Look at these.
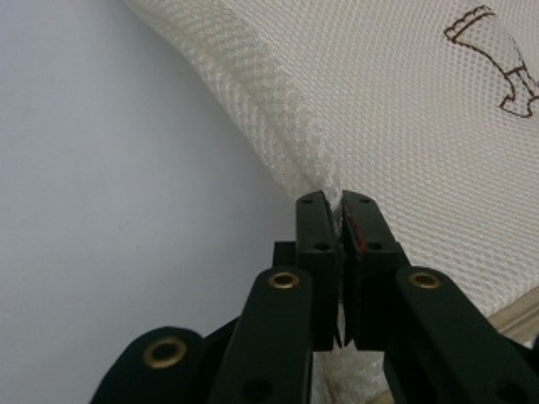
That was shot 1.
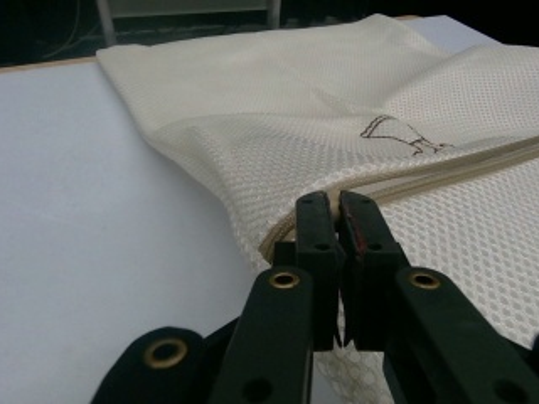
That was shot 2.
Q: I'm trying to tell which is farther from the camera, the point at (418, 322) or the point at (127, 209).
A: the point at (127, 209)
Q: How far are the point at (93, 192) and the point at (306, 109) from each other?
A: approx. 19.4 centimeters
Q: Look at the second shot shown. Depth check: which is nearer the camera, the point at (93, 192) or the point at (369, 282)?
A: the point at (369, 282)
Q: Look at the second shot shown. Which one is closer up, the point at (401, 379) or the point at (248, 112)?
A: the point at (401, 379)
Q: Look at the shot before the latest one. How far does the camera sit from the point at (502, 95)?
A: approx. 20.7 centimeters
